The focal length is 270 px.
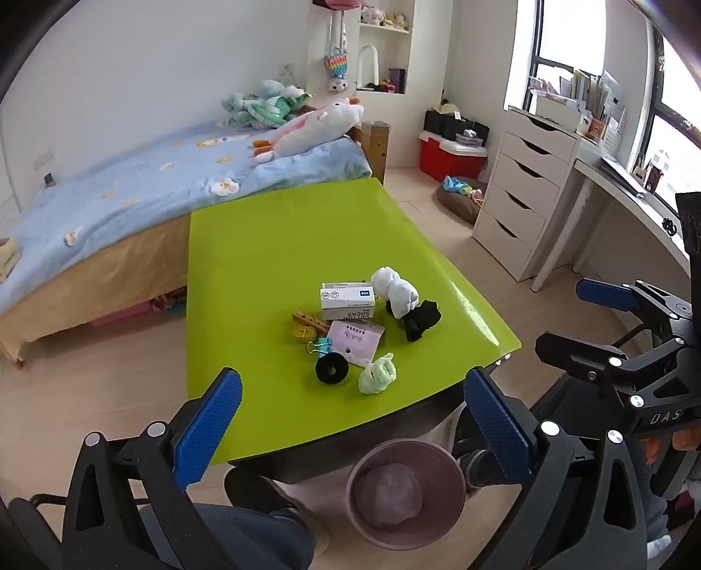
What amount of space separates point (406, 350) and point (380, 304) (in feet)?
0.276

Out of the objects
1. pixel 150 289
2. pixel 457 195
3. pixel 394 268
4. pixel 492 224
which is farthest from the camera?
pixel 457 195

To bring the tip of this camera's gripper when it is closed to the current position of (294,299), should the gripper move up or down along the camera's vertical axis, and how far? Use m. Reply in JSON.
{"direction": "up", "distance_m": 0.032}

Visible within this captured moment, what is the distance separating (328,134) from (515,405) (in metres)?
0.817

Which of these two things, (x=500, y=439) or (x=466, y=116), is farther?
(x=466, y=116)

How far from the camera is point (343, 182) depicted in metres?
0.677

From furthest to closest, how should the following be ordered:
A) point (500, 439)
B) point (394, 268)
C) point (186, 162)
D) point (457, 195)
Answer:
1. point (457, 195)
2. point (186, 162)
3. point (394, 268)
4. point (500, 439)

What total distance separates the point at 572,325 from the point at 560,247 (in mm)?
351

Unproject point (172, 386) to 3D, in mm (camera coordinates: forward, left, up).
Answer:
(639, 538, -266)

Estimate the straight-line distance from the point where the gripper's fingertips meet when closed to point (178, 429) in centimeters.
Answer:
8.6

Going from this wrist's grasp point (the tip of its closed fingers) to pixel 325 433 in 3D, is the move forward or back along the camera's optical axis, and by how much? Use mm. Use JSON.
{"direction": "forward", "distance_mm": 132}

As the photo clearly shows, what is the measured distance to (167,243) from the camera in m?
0.596

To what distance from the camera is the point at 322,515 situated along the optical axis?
461mm

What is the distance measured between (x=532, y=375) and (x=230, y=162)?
4.086ft

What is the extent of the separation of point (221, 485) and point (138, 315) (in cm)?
71.5

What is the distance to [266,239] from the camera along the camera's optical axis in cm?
49.0

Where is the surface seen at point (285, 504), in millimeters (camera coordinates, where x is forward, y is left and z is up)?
(426, 142, -430)

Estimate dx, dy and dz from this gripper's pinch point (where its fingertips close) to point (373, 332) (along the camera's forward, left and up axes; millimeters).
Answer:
(199, -25, -9)

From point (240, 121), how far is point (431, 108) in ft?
4.297

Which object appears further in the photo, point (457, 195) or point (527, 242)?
point (457, 195)

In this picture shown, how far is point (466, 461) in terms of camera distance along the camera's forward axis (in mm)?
467

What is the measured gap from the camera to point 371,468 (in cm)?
50.3

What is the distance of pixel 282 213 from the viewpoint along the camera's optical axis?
554 mm

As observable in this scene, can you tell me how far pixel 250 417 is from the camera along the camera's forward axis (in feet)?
0.875

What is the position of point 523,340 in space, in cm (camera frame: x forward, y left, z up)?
(82.4, -61.3, -15.6)

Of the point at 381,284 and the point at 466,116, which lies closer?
the point at 381,284

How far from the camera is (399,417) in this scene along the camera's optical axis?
32.2 centimetres
